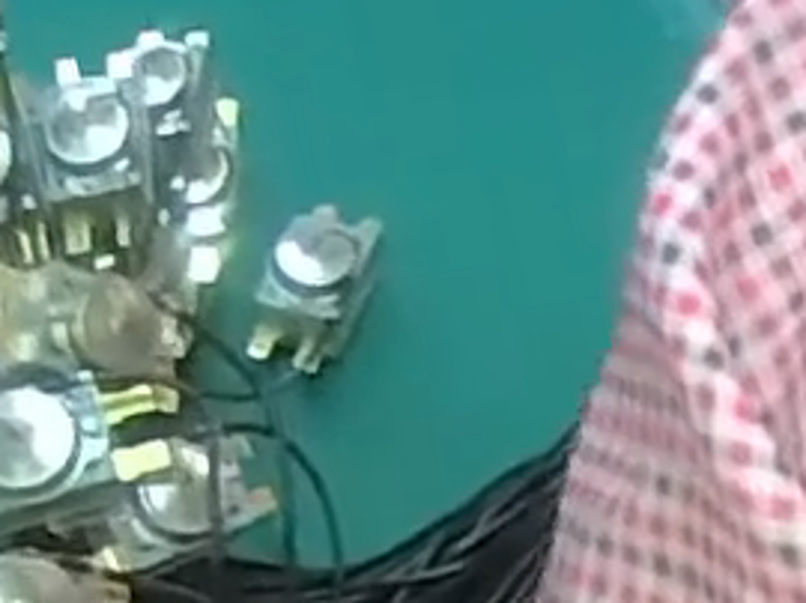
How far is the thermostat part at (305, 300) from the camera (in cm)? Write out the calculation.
Endpoints: (342, 215), (289, 365)
True span ≈ 4.8 cm
Apparent span = √((342 − 289)² + (365 − 215)²) = 159 px
Focal length ≈ 1830 px
Distance = focal length × true span ÷ apparent span = 1830 × 4.8 ÷ 159 = 55.2 cm
